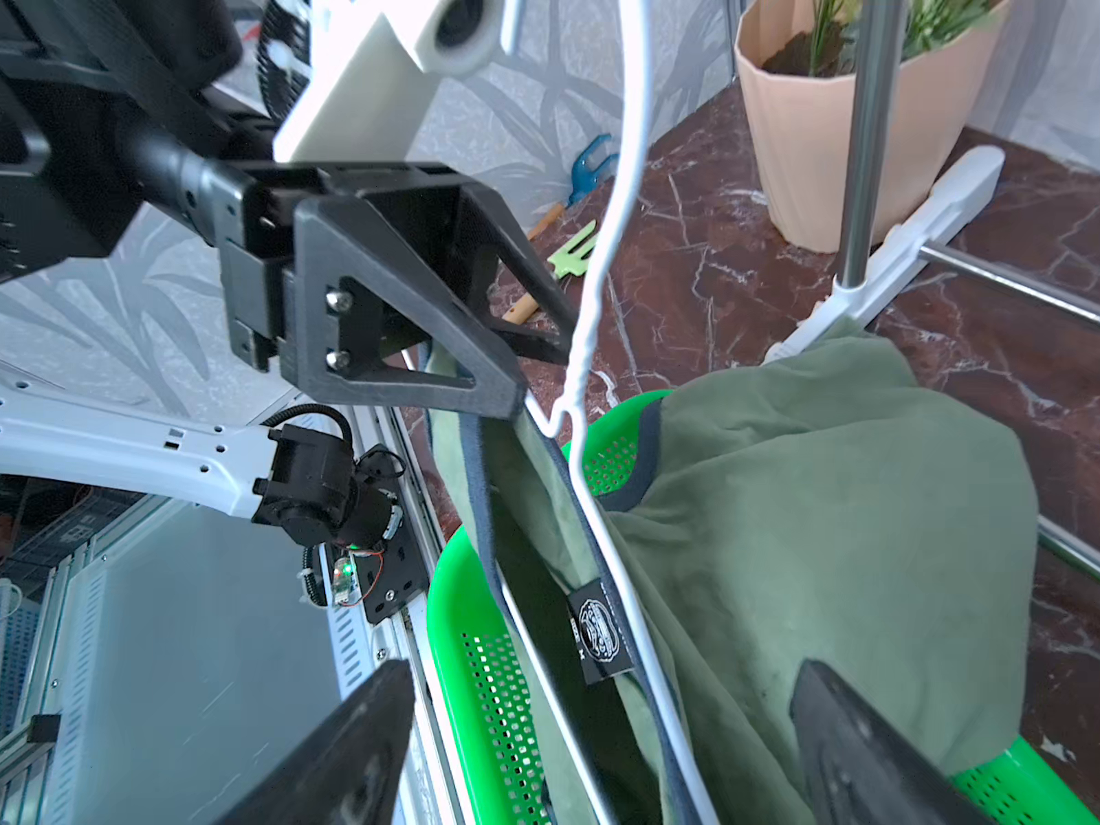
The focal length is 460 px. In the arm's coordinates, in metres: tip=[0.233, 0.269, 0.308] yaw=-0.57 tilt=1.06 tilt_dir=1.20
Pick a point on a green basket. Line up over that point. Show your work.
Green basket: pixel (1016, 788)
Where the gripper would land: (709, 707)
Offset right in the image ≈ 0.126 m
Offset up in the image ≈ -0.028 m
Image right, in the arm's axes = (cos(yaw), sin(yaw)) = (cos(-0.57), sin(-0.57)) = (0.842, -0.540)
Image up, in the arm's axes = (-sin(yaw), cos(yaw)) = (0.540, 0.842)
Move = offset right × image right + offset up × image up = 0.126 × (0.842, -0.540) + (-0.028) × (0.540, 0.842) = (0.091, -0.092) m
Goal = tip + move = (0.233, 0.269) + (0.091, -0.092) = (0.324, 0.177) m
Distance to move = √(0.091² + (-0.092)²) = 0.129 m
Lined up before the move (within 0.02 m)? 0.129 ≥ 0.02, so no
